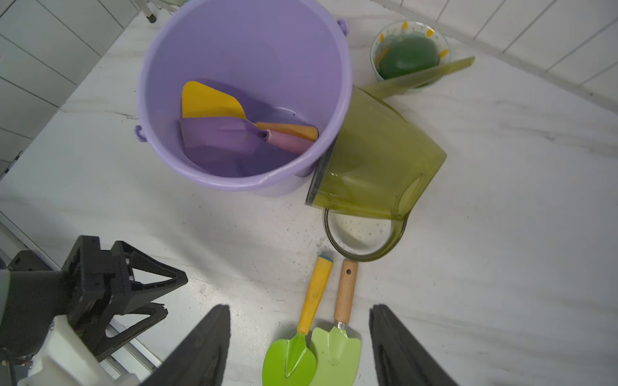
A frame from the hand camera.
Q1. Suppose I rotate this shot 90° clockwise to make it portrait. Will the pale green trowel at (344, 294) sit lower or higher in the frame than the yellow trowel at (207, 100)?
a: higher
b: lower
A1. b: lower

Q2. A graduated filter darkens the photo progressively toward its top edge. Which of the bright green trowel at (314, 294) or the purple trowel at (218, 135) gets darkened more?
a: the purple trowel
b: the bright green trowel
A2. a: the purple trowel

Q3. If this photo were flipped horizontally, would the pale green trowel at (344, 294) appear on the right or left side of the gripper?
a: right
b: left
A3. b: left

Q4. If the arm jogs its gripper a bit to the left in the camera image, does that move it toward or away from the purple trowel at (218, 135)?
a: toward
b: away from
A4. a: toward

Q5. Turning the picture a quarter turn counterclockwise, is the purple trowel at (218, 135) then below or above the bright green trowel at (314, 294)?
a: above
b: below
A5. b: below

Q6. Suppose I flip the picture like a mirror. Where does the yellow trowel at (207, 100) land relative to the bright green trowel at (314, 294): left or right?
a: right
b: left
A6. a: right

